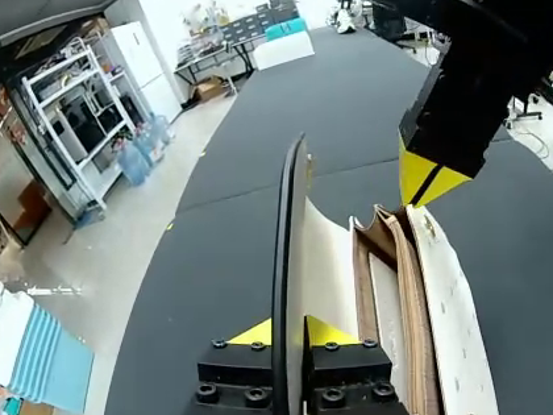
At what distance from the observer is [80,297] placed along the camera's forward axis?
6.293 feet

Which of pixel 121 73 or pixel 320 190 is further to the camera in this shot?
pixel 121 73

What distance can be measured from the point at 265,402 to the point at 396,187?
383mm

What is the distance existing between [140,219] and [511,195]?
270.6cm

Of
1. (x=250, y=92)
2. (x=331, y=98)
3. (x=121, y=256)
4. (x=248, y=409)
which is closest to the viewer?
(x=248, y=409)

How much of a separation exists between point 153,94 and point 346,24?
3.810 metres

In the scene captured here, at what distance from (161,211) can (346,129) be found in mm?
2185

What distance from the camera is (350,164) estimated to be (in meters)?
0.474

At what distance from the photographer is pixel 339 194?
427 millimetres

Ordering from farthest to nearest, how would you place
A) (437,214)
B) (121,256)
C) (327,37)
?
(121,256), (327,37), (437,214)

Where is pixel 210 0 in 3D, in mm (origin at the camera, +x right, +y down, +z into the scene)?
(-1382, -4110, 4314)

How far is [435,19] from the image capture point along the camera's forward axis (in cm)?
8.3

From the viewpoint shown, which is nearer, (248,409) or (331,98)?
(248,409)

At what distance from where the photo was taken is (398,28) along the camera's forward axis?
3463 millimetres

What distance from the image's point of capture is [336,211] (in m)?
0.401

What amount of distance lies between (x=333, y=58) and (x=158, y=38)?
4939mm

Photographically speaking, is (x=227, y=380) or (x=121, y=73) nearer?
(x=227, y=380)

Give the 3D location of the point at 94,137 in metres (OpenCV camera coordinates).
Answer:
(-2.508, -0.974, 3.151)

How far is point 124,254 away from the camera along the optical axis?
2116mm

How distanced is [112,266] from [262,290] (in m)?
2.242

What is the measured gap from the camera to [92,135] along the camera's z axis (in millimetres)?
3142

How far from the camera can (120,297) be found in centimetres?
173.2

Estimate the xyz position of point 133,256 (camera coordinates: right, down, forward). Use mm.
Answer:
(-1169, 383, 2040)
